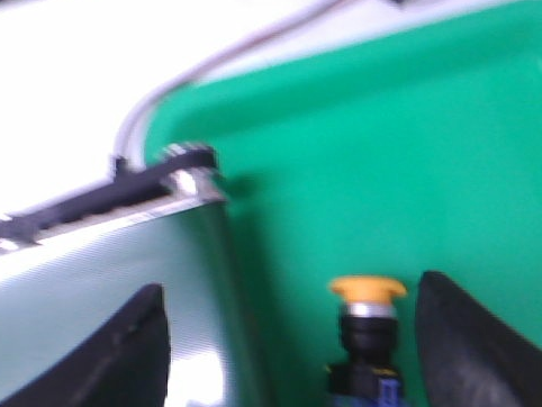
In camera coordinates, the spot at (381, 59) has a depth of 292 mm.
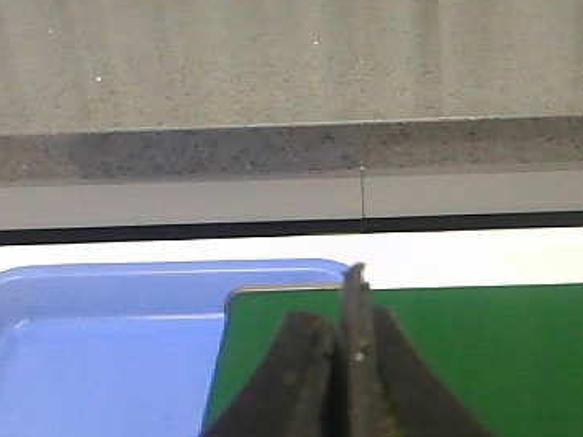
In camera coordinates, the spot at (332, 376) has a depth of 103 mm.
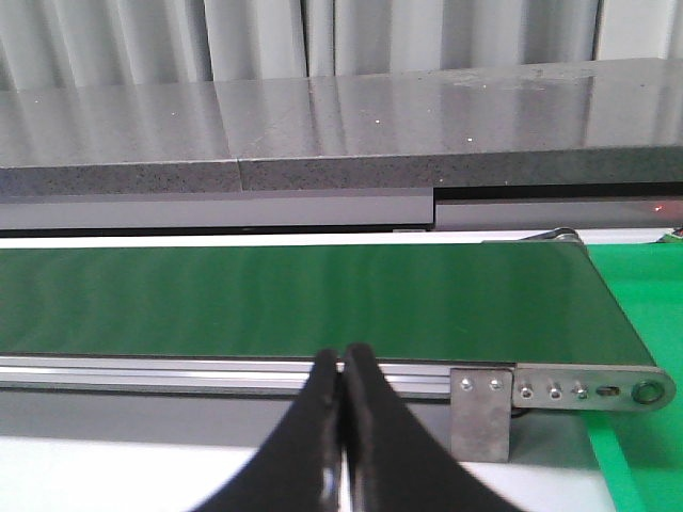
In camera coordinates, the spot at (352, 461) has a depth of 92 mm.
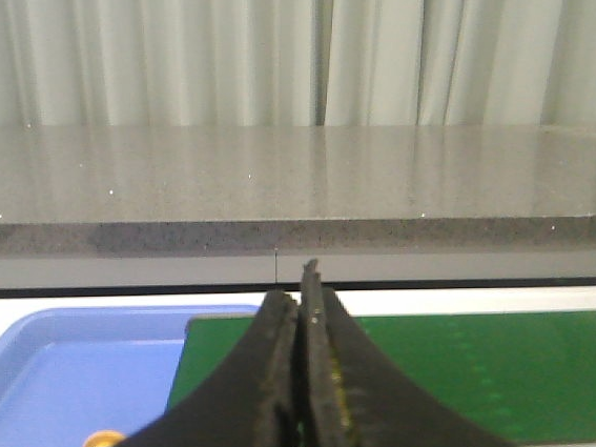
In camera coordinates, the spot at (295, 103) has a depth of 1170 mm.
